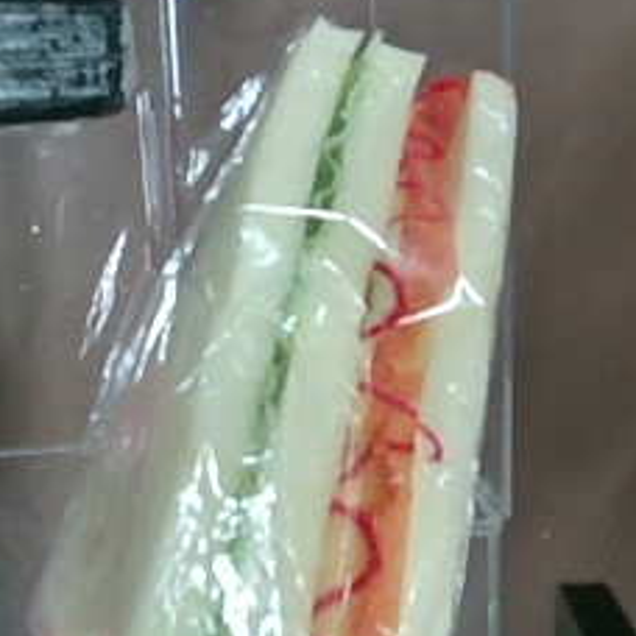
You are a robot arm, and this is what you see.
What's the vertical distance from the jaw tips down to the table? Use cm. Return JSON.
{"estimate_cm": 24.2}
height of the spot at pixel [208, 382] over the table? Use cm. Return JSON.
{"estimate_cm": 21.7}
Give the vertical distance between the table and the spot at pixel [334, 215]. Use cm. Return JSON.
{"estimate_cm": 18.9}
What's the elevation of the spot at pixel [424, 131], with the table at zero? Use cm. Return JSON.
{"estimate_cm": 16.7}
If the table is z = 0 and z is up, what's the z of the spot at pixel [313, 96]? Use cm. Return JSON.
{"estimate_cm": 16.7}
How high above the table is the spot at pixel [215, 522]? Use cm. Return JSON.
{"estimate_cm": 23.4}
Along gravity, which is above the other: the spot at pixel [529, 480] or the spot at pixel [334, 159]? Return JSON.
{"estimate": "spot at pixel [334, 159]"}
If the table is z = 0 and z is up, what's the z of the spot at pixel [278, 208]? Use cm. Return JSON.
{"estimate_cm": 18.9}
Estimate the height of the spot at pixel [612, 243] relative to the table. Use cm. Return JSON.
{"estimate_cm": 0.0}
